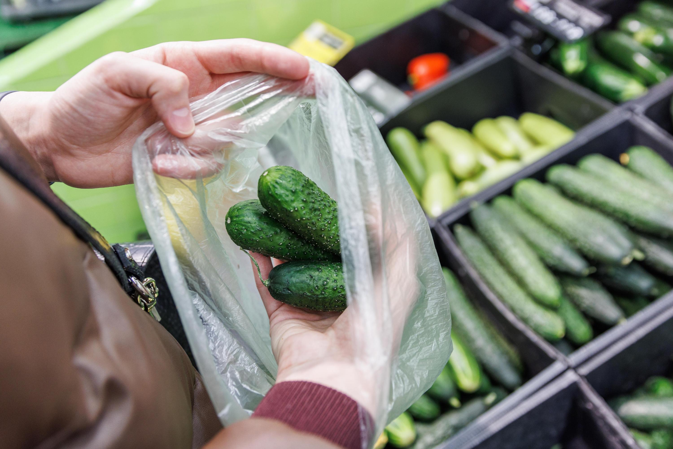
<question>Now find how far the black plastic crate at [419, 43] is from the crinkled plastic at [365, 227]. Round it.</question>
<answer>My estimate is 73 centimetres.</answer>
<question>The black plastic crate at [419, 43] vs the green cucumber at [480, 336]: is the first one farther from the camera? Yes or no?</question>
<answer>Yes.</answer>
<question>what depth is the point at [609, 121] at
Round it.</question>
<answer>Depth: 90 centimetres.</answer>
<question>Is the yellow price tag at [323, 43] out past 43 centimetres from the camera? Yes or no?</question>
<answer>Yes.</answer>
<question>Which is farther away in this picture, the crinkled plastic at [365, 227] or the point at [619, 130]?</question>
<answer>Probably the point at [619, 130].</answer>
<question>Please identify which of the point at [615, 94] and the point at [188, 60] is nearest the camera.</question>
<answer>The point at [188, 60] is nearer the lens.</answer>
